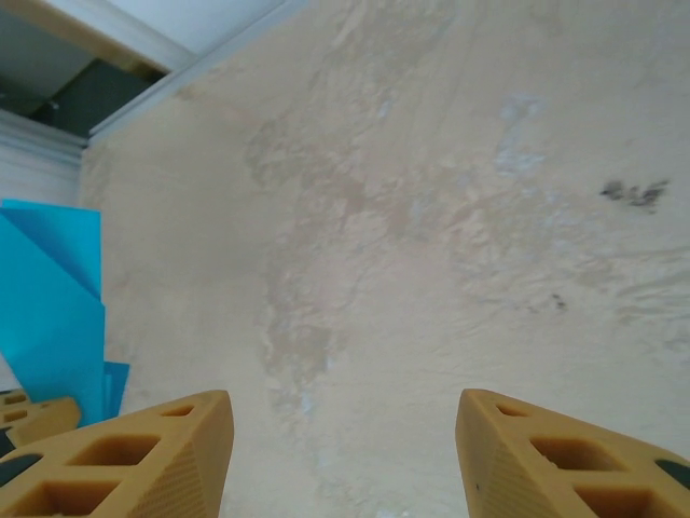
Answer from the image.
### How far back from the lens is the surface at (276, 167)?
About 430 millimeters.

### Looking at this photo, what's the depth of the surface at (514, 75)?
About 295 millimeters.

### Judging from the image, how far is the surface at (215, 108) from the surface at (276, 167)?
About 154 millimeters.

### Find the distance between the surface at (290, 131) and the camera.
About 427 millimeters.

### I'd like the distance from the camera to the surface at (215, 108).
About 517 millimeters.

